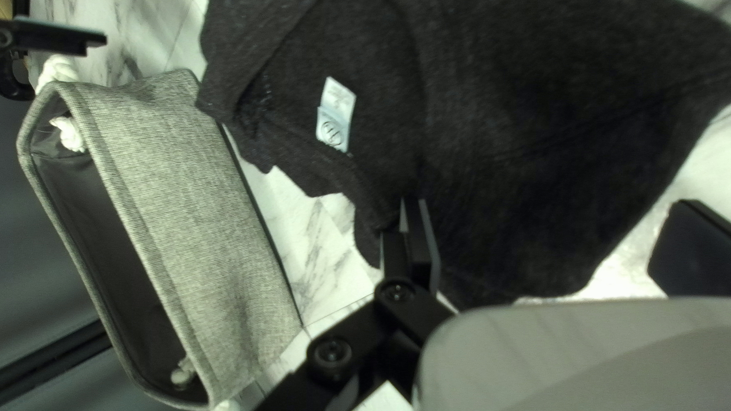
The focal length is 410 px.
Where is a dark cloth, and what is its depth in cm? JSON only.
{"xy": [539, 103], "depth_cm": 16.2}
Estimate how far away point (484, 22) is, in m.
0.17
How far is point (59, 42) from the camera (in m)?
0.21
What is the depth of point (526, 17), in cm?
15.8
